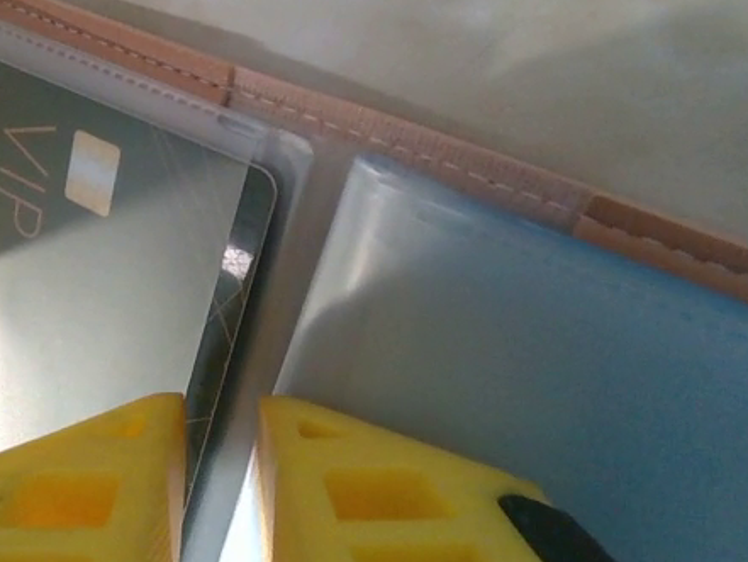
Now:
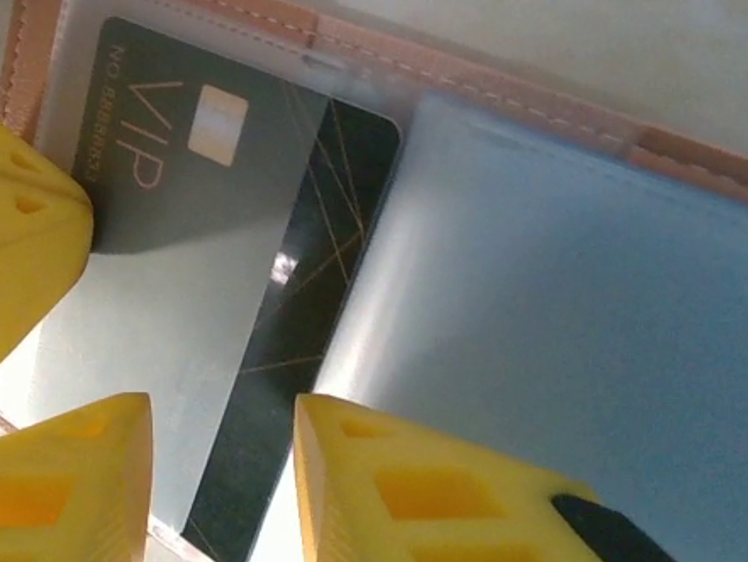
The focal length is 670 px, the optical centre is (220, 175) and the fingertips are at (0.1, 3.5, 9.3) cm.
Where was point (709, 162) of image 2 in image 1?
[665, 235]
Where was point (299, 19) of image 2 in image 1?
[213, 72]
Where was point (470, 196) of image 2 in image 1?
[397, 271]
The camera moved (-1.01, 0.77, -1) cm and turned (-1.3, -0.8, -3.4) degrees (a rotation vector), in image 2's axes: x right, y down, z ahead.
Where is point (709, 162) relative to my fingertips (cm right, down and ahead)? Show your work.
Same point in image 1: (665, 235)
Lens distortion: small
With the camera's turn undone = (665, 235) rotated by (1.3, 0.8, 3.4) degrees = (674, 247)
Parallax in y = 247 - 162 = 85 px
Pixels from centre = 247 - 175 = 72 px
Depth = (focal length × move down - pixels from centre × move ahead) / parallax = (670 × 0.77 - 72 × (-1)) / 85 = (515.9 - (-72)) / 85 = 587.9 / 85 = 6.9 cm
Right of the camera = (x - centre x) × depth / focal length = (709 - 220) × 6.9 / 670 = 5.0 cm
Down from the camera = (y - centre y) × depth / focal length = (162 - 175) × 6.9 / 670 = -0.1 cm
Offset = (right, down, depth) - fingertips = (5.0, -0.1, 6.9) - (0.1, 3.5, 9.3) = (4.9, -3.6, -2.4) cm
Between the fingers? no
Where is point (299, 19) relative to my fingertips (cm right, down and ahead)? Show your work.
Same point in image 1: (213, 72)
Lens distortion: small
With the camera's turn undone = (213, 72) rotated by (1.3, 0.8, 3.4) degrees = (229, 56)
Parallax in x = 229 - 299 = -70 px
Pixels from centre = 229 - 220 = 9 px
Depth = (focal length × move right - pixels from centre × move ahead) / parallax = (670 × (-1.01) - 9 × (-1)) / (-70) = (-676.7 - (-9)) / (-70) = -667.7 / (-70) = 9.5 cm
Right of the camera = (x - centre x) × depth / focal length = (299 - 220) × 9.5 / 670 = 1.1 cm
Down from the camera = (y - centre y) × depth / focal length = (19 - 175) × 9.5 / 670 = -2.2 cm
Offset = (right, down, depth) - fingertips = (1.1, -2.2, 9.5) - (0.1, 3.5, 9.3) = (1.0, -5.7, 0.2) cm
Between the fingers? no
